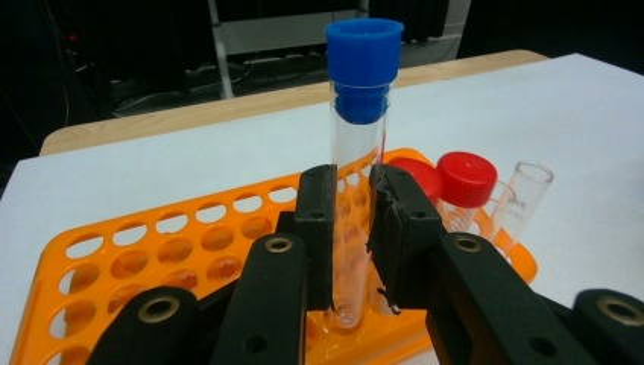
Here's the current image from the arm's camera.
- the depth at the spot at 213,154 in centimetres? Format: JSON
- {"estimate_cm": 32.8}
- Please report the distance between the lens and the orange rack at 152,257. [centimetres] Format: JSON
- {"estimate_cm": 17.4}
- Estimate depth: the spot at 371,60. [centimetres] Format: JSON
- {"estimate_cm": 6.1}
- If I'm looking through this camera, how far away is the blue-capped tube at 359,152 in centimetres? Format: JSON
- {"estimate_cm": 7.2}
